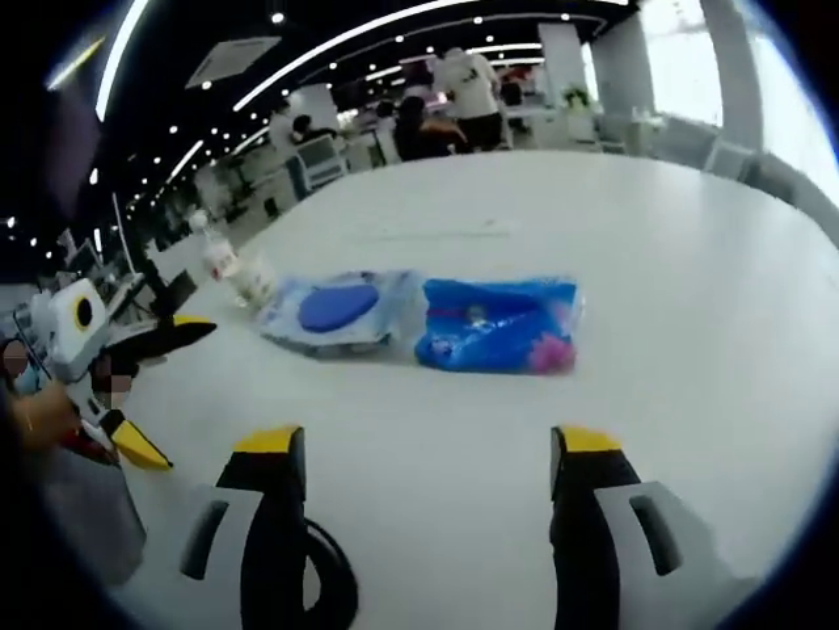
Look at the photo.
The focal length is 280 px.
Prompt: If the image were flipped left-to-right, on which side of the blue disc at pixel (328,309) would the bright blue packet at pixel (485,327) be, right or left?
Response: left

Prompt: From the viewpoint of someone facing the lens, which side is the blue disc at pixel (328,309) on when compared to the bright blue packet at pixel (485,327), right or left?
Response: right

